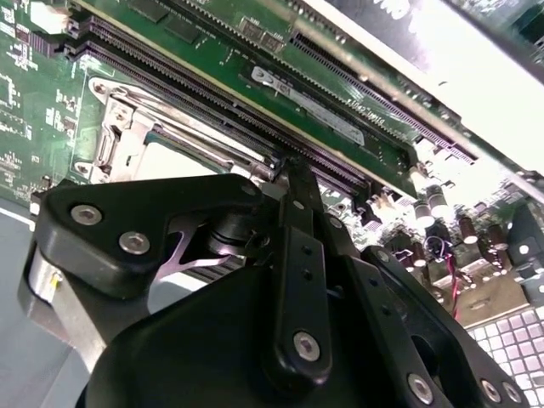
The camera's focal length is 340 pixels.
[request] Camera-to-spot at pixel <291, 222> range?
A: 10.4cm B: 4.9cm
[reply] A
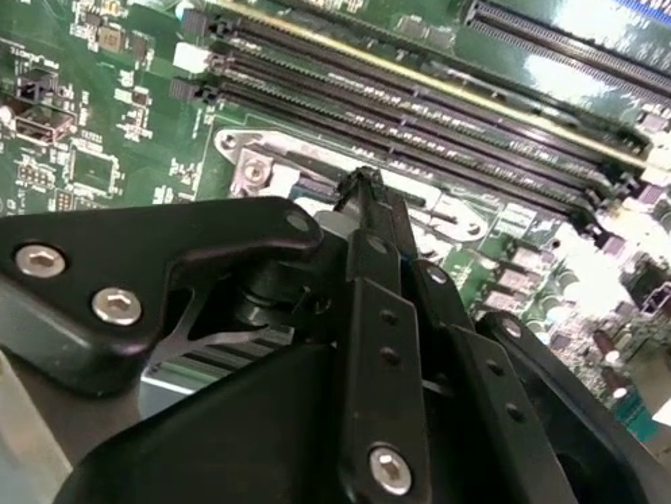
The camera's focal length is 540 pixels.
[request] Camera-to-spot at pixel <455, 379> range?
A: 9.3cm B: 14.3cm
[reply] A
